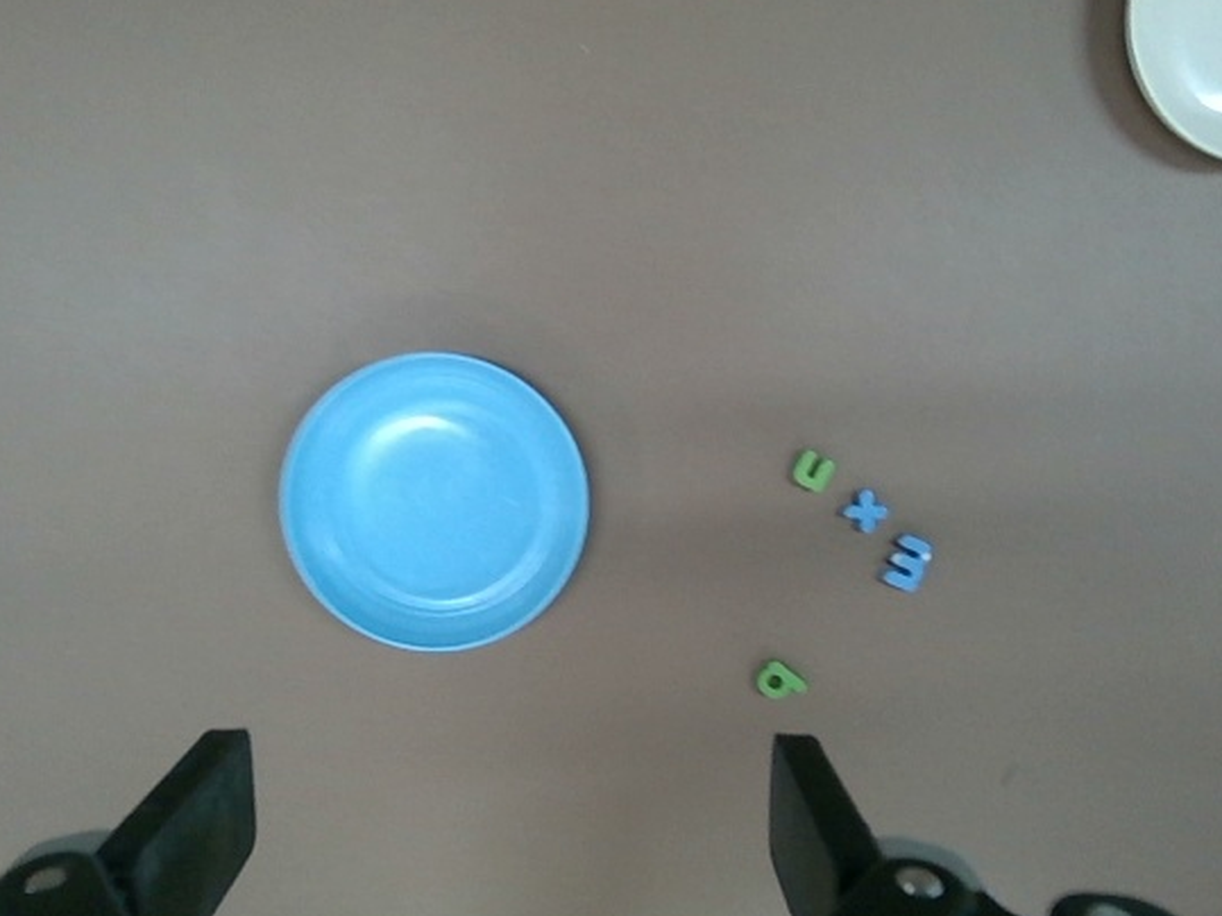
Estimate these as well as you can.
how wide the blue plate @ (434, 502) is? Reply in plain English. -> The blue plate @ (434, 502) has a width of 20.3 cm.
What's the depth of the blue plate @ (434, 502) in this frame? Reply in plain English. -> In camera coordinates, the blue plate @ (434, 502) has a depth of 59.7 cm.
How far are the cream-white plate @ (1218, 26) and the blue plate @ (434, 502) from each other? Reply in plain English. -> The distance from the cream-white plate @ (1218, 26) to the blue plate @ (434, 502) is 61.0 cm.
